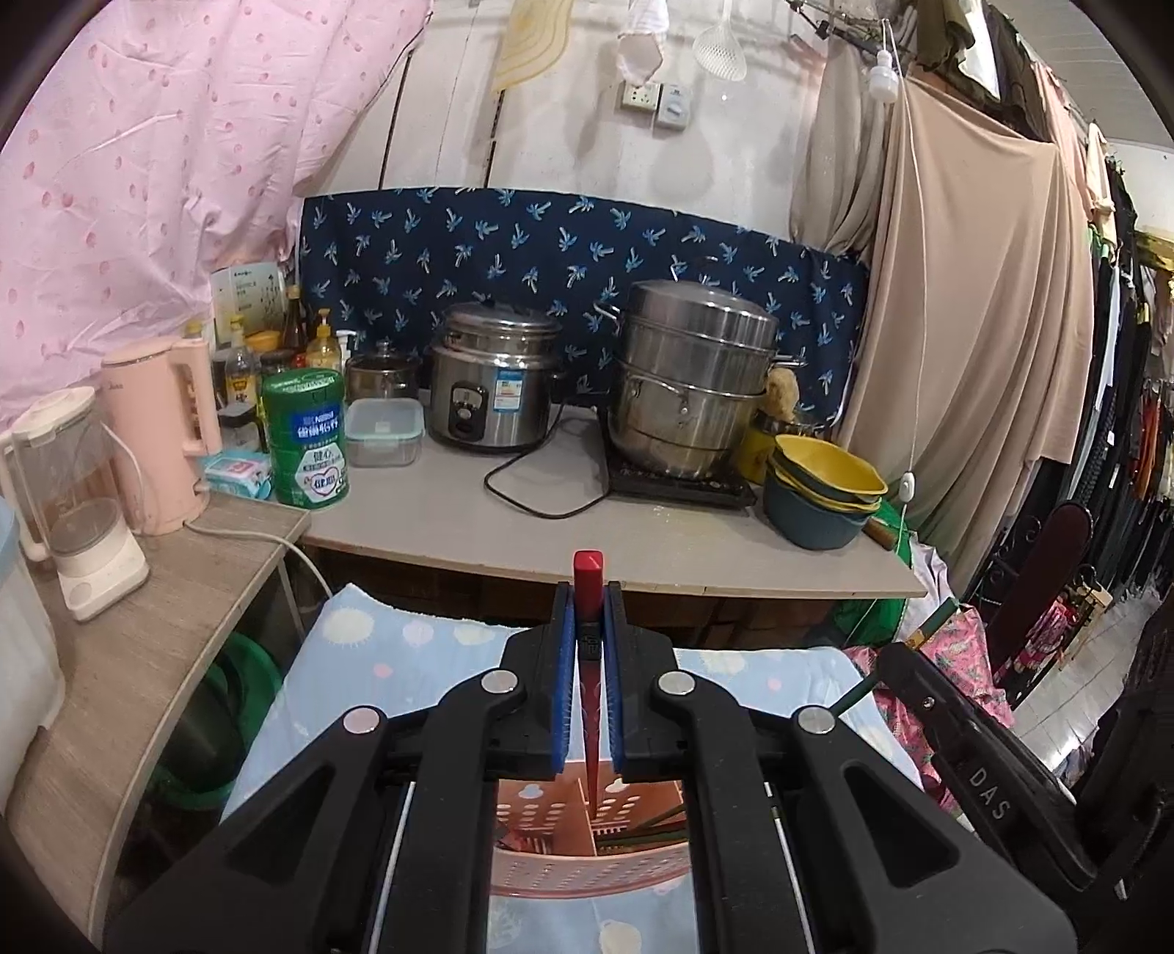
For the steel steamer pot at <695, 346> to reach the location of the pink perforated utensil basket at <552, 820>, what distances along the camera's left/right, up/down and forward/back are needed?

left: 193 millimetres, down: 451 millimetres, back: 417 millimetres

Is the 380 millimetres finger gap too small to fit the steel steamer pot at <695, 346>?

nope

